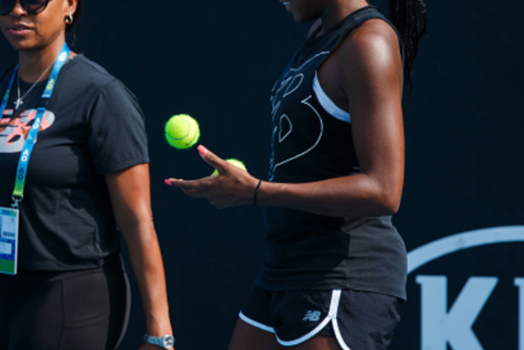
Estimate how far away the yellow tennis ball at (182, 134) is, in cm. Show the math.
Opposite edges: (164, 131), (200, 131)
True span ≈ 7.0 cm
Span in pixels = 200 - 164 = 36 px
Focal length ≈ 4680 px
Depth = focal length * true span / span in pixels = 4680 * 7.0 / 36 = 910.0 cm
